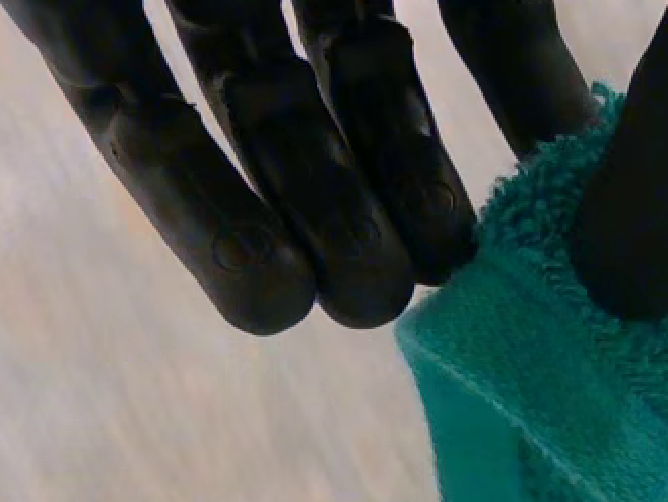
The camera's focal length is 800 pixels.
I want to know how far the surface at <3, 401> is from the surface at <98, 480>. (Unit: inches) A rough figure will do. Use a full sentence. Going straight from the surface at <3, 401> to the surface at <98, 480> covers 3 in.
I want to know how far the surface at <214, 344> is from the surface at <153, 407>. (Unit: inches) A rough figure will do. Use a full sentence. Going straight from the surface at <214, 344> to the surface at <153, 407> covers 2 in.
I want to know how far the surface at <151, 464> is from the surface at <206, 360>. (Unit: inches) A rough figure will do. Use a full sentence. Going straight from the surface at <151, 464> to the surface at <206, 360> covers 3 in.
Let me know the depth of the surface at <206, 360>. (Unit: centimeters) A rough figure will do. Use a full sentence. The camera sees the surface at <206, 360> at a depth of 52 cm.
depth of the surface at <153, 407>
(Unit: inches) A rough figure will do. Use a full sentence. The surface at <153, 407> is at a depth of 20 in.
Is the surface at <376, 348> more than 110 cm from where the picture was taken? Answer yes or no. No.
